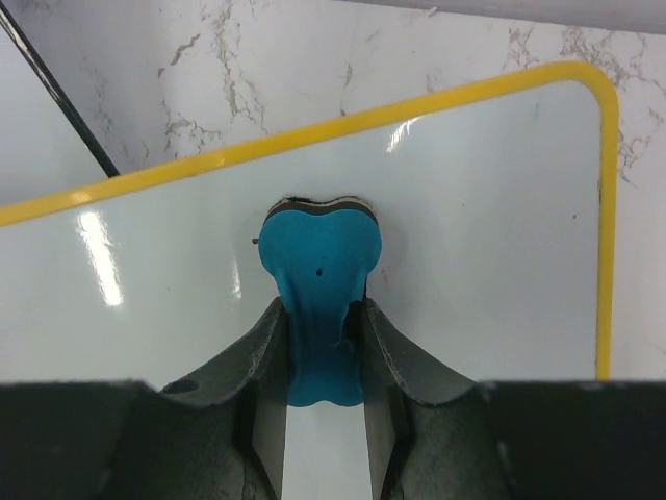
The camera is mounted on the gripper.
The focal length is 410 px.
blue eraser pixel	column 317, row 271
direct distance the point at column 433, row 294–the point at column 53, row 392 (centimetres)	13.9
